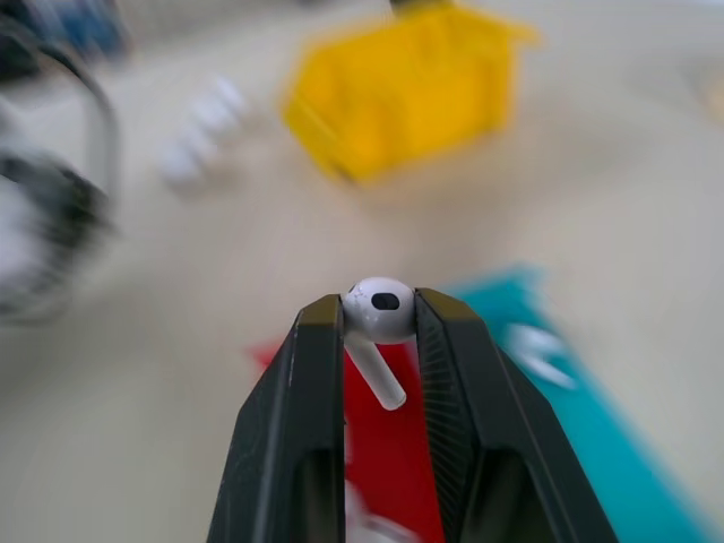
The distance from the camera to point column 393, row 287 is 10.0 cm.
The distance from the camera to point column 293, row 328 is 7.7 cm.
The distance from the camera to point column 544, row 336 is 21.4 cm.
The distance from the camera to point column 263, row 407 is 6.4 cm.
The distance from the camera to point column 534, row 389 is 6.5 cm.
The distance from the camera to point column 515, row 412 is 6.1 cm.
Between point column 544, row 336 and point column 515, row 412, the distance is 16.8 cm.
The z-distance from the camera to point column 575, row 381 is 20.4 cm.
